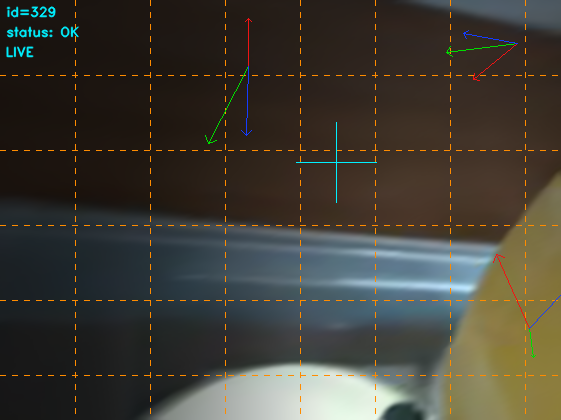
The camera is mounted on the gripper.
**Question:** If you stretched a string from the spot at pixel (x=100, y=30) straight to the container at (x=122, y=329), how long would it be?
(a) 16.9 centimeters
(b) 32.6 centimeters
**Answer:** (a)

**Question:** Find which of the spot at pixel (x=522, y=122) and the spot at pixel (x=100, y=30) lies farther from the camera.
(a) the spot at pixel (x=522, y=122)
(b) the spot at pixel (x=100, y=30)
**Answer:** (a)

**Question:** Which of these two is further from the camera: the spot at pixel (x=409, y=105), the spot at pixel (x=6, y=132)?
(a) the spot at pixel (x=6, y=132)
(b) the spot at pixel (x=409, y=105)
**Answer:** (b)

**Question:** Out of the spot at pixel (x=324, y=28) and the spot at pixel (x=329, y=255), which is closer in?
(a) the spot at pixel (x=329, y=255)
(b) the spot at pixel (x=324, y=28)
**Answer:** (a)

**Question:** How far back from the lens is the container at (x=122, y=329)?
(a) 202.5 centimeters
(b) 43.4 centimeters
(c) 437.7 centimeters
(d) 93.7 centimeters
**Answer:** (b)

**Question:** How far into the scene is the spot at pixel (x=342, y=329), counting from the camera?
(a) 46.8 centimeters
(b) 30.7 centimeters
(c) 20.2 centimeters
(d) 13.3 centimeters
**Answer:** (a)

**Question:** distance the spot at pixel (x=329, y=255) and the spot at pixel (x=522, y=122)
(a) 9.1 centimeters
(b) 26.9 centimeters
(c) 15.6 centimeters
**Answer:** (b)

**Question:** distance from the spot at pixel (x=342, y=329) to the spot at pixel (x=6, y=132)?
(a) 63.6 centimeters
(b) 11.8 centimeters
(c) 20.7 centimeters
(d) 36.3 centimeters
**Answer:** (c)

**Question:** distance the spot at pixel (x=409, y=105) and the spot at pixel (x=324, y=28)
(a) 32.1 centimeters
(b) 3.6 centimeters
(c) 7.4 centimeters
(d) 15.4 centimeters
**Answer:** (c)

